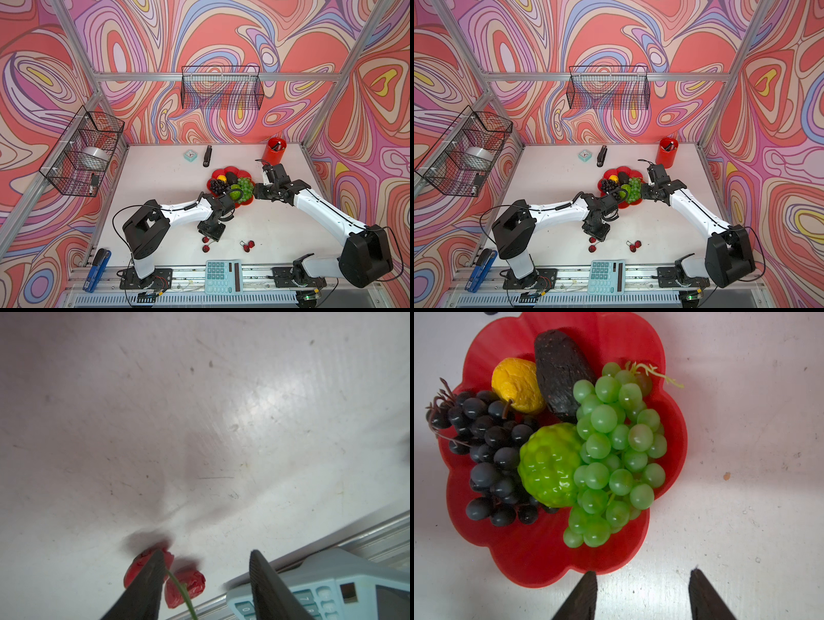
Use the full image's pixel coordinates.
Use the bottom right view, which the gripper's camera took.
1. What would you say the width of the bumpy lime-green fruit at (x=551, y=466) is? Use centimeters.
4.6
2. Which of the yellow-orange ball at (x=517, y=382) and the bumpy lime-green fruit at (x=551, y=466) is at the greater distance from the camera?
yellow-orange ball
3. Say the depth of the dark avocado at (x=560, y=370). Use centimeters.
17.5
